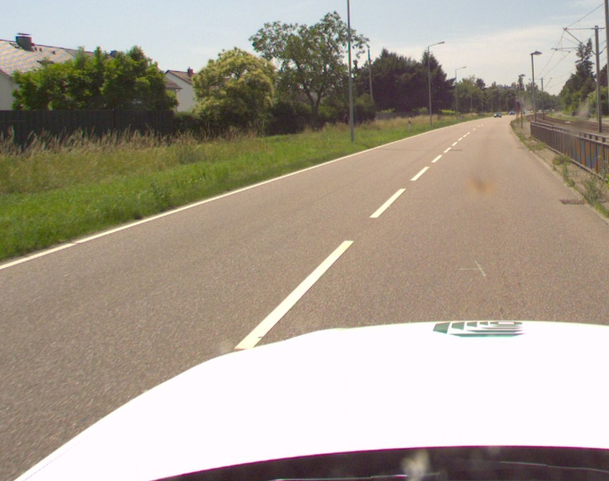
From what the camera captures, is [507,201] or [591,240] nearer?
[591,240]

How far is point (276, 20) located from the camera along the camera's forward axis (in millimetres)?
44988

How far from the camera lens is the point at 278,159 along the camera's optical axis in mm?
19027

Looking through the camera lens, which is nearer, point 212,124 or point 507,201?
point 507,201

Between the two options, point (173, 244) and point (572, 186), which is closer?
point (173, 244)

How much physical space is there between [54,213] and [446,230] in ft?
21.1

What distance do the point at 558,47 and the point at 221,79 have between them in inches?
847

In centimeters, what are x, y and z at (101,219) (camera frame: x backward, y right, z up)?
(-933, -278, 40)

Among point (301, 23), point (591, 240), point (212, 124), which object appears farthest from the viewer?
point (301, 23)

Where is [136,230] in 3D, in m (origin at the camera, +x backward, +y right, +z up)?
(-8.66, -2.15, 0.21)

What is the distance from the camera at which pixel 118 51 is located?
131ft

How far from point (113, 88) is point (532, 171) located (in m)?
34.4

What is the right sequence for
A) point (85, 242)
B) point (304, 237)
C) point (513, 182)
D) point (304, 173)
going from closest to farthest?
point (304, 237)
point (85, 242)
point (513, 182)
point (304, 173)

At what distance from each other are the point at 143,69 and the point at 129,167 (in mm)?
27269

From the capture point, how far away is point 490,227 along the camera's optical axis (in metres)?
6.93

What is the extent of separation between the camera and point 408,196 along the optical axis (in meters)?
10.0

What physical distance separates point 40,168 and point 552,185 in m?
12.2

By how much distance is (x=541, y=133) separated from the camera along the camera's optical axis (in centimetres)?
2209

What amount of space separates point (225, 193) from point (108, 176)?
4627mm

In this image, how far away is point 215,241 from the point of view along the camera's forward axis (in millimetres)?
7485

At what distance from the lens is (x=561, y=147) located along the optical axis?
50.6 feet

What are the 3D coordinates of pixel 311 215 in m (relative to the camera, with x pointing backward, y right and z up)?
(-8.61, 0.15, 0.36)

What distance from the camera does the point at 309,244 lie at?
6802 mm
